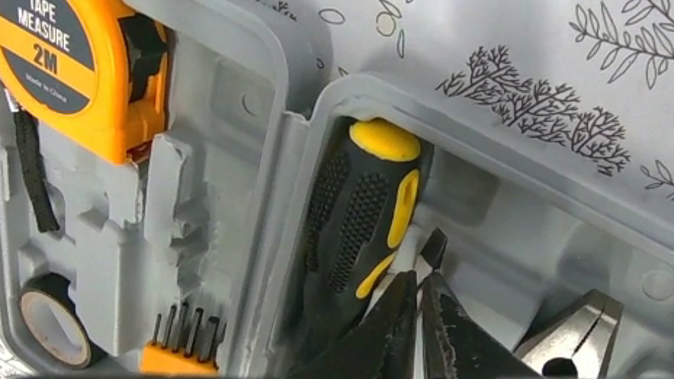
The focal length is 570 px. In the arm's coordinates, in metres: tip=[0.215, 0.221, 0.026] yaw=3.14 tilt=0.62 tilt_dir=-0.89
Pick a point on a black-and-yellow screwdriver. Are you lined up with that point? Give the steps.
Black-and-yellow screwdriver: pixel (355, 215)
Going straight down, the gripper lands at: (451, 251)
Offset right in the image ≈ -0.014 m
Offset up in the image ≈ 0.020 m
Image right, in the arm's axes = (cos(yaw), sin(yaw)) = (cos(3.14), sin(3.14)) = (-1.000, 0.002)
Image up, in the arm's axes = (-sin(yaw), cos(yaw)) = (-0.002, -1.000)
Move = offset right × image right + offset up × image up = -0.014 × (-1.000, 0.002) + 0.020 × (-0.002, -1.000) = (0.014, -0.020) m
Target = tip + move = (0.215, 0.221) + (0.014, -0.020) = (0.229, 0.201) m
Distance to move = √(0.014² + (-0.020)²) = 0.024 m
Lined up (within 0.02 m)? 0.024 ≥ 0.02, so no
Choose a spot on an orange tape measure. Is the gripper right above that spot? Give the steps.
Orange tape measure: pixel (64, 32)
Going straight down, the gripper lands at: (451, 251)
Offset right in the image ≈ -0.105 m
Offset up in the image ≈ 0.062 m
Image right, in the arm's axes = (cos(yaw), sin(yaw)) = (cos(3.14), sin(3.14)) = (-1.000, 0.002)
Image up, in the arm's axes = (-sin(yaw), cos(yaw)) = (-0.002, -1.000)
Move = offset right × image right + offset up × image up = -0.105 × (-1.000, 0.002) + 0.062 × (-0.002, -1.000) = (0.105, -0.062) m
Target = tip + move = (0.215, 0.221) + (0.105, -0.062) = (0.320, 0.159) m
Distance to move = √(0.105² + (-0.062)²) = 0.122 m
Lined up (within 0.02 m)? 0.122 ≥ 0.02, so no
